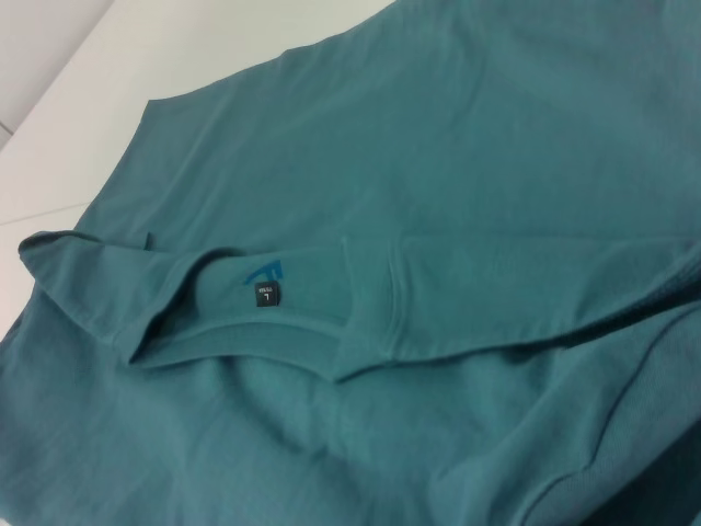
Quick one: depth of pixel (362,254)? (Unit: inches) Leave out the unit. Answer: 13.9
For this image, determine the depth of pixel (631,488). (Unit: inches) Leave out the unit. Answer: 8.3
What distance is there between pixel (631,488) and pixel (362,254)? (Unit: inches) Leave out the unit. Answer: 7.1
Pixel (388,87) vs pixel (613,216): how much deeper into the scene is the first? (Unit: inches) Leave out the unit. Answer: 6.7
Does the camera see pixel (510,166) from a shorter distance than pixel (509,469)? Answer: No.
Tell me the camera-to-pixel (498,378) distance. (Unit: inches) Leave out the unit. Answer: 10.2
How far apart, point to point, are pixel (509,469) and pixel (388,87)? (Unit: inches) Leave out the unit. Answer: 11.5
